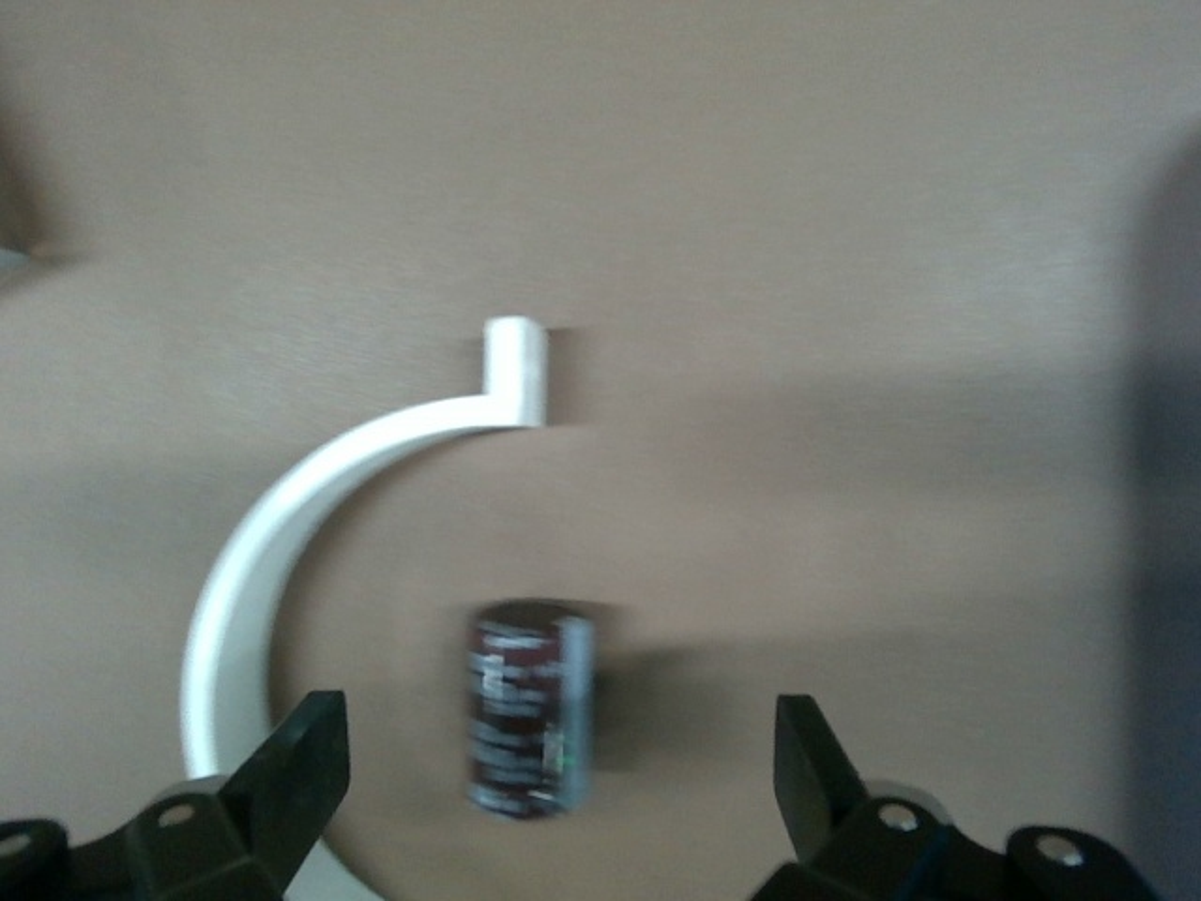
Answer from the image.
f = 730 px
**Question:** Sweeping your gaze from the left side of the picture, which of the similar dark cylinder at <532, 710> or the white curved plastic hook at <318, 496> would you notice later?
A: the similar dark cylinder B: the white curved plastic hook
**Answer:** A

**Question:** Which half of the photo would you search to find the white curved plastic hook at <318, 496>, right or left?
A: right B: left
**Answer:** B

